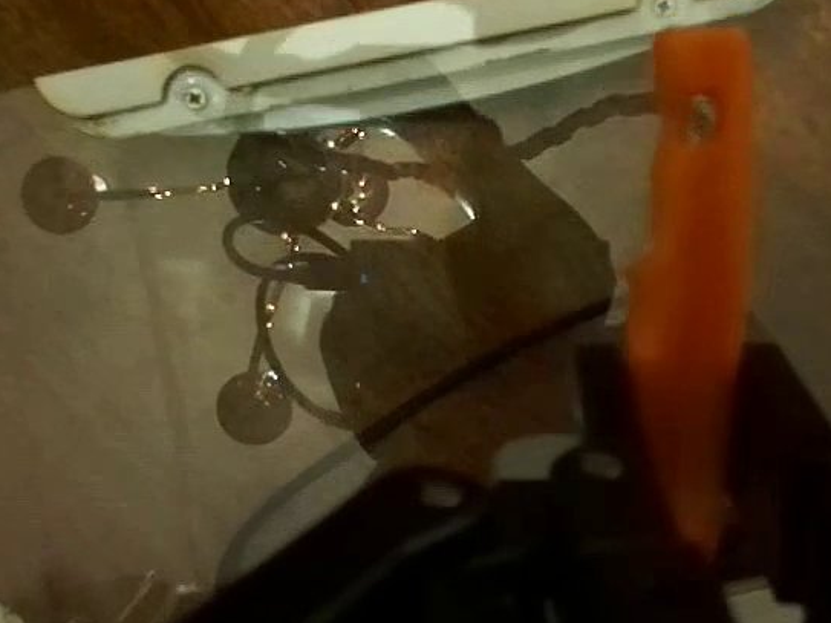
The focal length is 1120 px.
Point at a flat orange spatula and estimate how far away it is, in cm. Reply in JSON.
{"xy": [698, 205], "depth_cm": 14.7}
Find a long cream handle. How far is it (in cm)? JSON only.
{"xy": [383, 39], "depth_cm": 27.9}
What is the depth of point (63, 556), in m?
0.303
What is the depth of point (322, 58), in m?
0.278
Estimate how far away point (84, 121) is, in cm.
27.7
